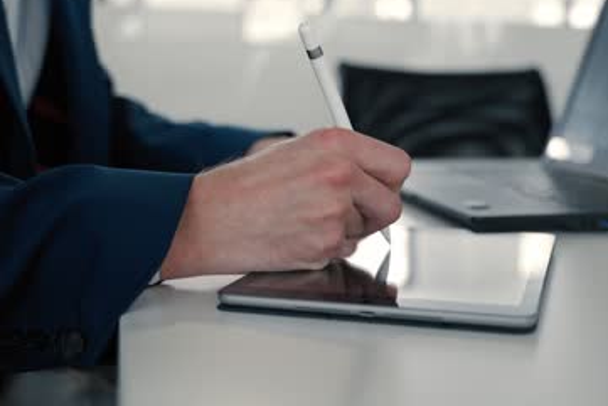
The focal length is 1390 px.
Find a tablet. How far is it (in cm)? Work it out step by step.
Pixel: (415, 282)
Endpoints: (219, 292), (546, 272)
Span in the image = √((546 − 219)² + (292 − 272)²) = 328 px
Physical span ≈ 20.4 cm
Depth = focal length × physical span / span in the image = 1390 × 20.4 / 328 = 86.5 cm
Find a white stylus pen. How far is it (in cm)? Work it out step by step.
Pixel: (327, 85)
Endpoints: (304, 22), (389, 241)
Span in the image = √((389 − 304)² + (241 − 22)²) = 235 px
Physical span ≈ 17.0 cm
Depth = focal length × physical span / span in the image = 1390 × 17.0 / 235 = 100.6 cm
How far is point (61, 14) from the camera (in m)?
1.38
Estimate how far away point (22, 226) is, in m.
0.86
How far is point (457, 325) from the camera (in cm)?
80.6
